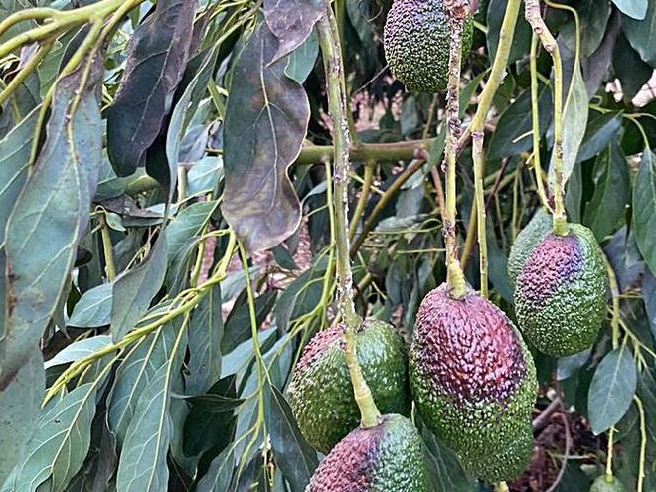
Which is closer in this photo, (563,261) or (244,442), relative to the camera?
(563,261)

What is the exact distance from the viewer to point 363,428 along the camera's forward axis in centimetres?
54

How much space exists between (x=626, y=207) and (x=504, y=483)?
48 cm

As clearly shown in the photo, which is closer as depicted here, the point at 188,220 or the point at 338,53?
the point at 338,53

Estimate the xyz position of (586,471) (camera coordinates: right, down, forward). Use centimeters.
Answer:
(62, 54, 197)

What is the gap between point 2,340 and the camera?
433 millimetres

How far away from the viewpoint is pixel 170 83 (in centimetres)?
59

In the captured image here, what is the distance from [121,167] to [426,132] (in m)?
1.36

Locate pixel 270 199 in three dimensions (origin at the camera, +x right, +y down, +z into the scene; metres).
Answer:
(-0.03, -0.03, 0.49)

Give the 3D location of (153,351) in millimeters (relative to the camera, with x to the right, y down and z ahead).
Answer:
(-192, 116, 902)

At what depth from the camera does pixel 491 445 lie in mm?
583

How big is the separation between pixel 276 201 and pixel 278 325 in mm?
870

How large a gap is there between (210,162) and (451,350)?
85 cm

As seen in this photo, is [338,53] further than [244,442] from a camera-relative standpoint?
No

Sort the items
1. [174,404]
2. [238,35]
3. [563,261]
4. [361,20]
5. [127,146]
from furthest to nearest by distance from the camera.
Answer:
[361,20], [238,35], [174,404], [563,261], [127,146]

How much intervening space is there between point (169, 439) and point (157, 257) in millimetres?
255

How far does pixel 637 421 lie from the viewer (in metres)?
1.20

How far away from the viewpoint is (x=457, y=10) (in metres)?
0.52

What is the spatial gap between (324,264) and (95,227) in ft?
1.20

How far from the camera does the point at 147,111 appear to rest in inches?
23.5

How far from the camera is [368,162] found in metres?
1.31

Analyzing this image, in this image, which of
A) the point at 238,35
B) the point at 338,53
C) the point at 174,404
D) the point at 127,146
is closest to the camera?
the point at 338,53

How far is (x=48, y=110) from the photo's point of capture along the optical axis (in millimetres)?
478
